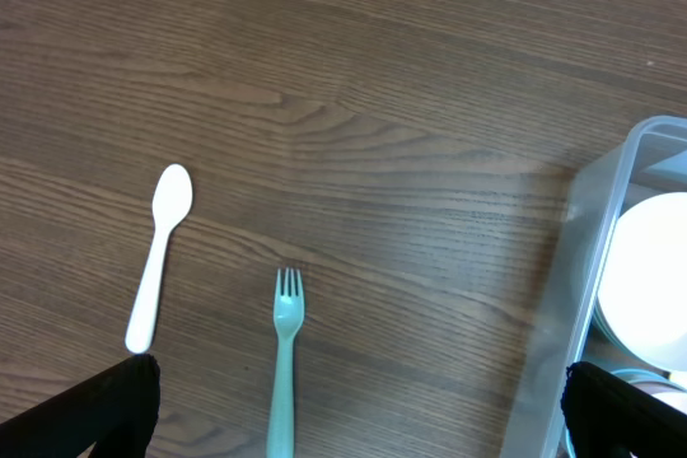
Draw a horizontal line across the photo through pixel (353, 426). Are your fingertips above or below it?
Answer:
above
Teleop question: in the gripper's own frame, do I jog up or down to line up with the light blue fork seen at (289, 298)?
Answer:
down
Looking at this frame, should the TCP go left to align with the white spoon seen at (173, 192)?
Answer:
yes
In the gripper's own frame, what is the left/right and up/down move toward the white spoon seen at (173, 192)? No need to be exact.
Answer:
left: 0.16 m / down: 0.05 m
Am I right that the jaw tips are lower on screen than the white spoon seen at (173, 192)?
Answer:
yes
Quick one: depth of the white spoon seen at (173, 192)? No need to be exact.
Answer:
0.35 m
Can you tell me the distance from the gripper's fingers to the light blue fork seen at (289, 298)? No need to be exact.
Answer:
0.25 m
